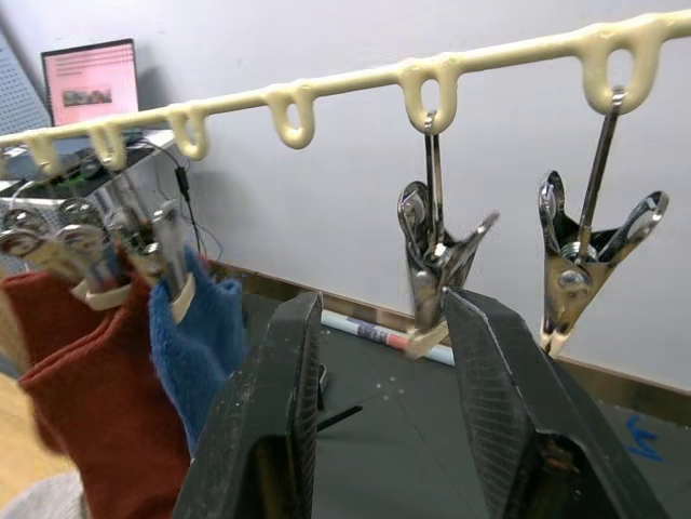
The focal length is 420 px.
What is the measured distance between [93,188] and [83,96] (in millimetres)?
445

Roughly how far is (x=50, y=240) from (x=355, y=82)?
13.5cm

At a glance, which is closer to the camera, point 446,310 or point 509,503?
point 509,503

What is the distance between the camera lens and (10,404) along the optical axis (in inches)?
15.40

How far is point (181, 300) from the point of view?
7.08 inches

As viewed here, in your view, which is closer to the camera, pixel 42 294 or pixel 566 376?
pixel 566 376

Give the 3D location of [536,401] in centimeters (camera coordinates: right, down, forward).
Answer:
(2.8, 2.1, 6.2)

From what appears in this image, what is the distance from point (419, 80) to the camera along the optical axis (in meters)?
0.13

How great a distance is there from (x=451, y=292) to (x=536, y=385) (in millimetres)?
37

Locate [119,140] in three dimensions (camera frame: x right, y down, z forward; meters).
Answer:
(-0.086, -0.045, 0.158)

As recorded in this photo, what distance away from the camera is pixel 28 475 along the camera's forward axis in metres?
0.33

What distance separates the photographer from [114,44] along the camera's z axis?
3.565 feet

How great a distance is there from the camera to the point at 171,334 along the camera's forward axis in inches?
6.68

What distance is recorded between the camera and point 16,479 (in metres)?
0.33

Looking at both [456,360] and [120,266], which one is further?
[120,266]

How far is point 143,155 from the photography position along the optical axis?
0.99 meters

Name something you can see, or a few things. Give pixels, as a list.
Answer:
- empty metal clip [433,265]

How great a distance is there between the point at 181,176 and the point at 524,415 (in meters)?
1.08
